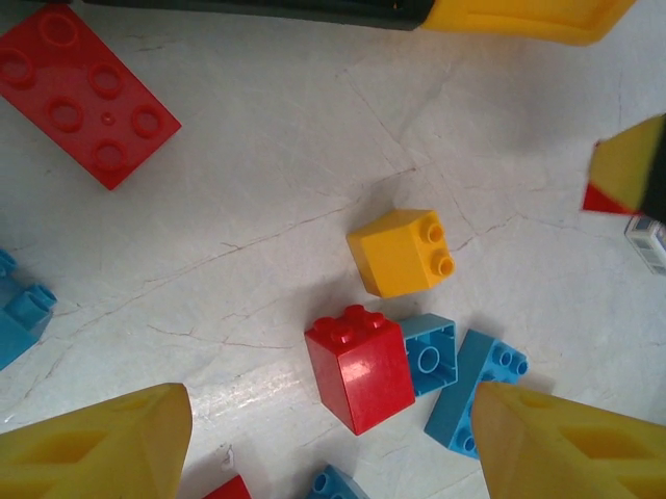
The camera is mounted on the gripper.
<question>Someone meant to say 'the right one' of the red cube located at column 357, row 352 and the long blue plastic studded brick located at column 486, row 359, as the camera sees them, but said 'the left one' by mistake. Which did they intend, the long blue plastic studded brick located at column 486, row 359 or the red cube located at column 357, row 352?</question>
<answer>the long blue plastic studded brick</answer>
<question>Turn the picture a full 360 degrees. Is the red cube located at column 357, row 352 now to the right or left of the long blue plastic studded brick located at column 486, row 359?</question>
<answer>left</answer>
